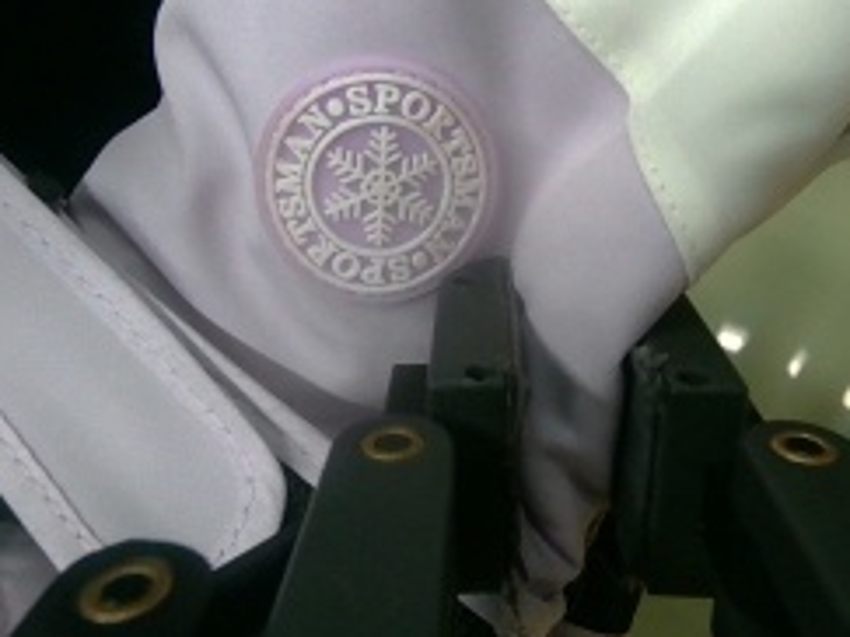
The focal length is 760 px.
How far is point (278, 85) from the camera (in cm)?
8.8
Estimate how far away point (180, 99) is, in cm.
9.1
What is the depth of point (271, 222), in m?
0.091
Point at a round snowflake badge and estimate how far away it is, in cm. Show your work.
Position in the image: (372, 148)
Edges: (377, 71), (377, 292)
Size in pixels = 292 - 71 = 221 px
True size ≈ 2.6 cm
Depth = focal length * true size / size in pixels = 760 * 2.6 / 221 = 8.9 cm
